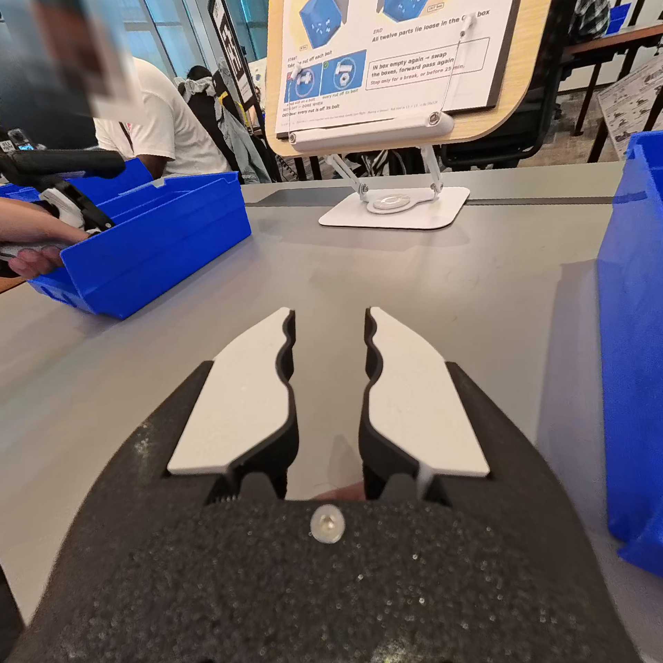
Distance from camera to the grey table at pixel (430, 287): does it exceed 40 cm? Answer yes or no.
No
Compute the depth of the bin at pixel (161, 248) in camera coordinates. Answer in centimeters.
Roughly 38.5 cm
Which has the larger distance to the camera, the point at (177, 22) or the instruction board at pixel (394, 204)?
The point at (177, 22)
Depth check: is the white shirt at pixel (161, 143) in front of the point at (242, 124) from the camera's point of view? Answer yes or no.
Yes
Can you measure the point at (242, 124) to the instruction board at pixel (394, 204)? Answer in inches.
Roughly 48.9 in
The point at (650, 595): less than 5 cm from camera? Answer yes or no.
No
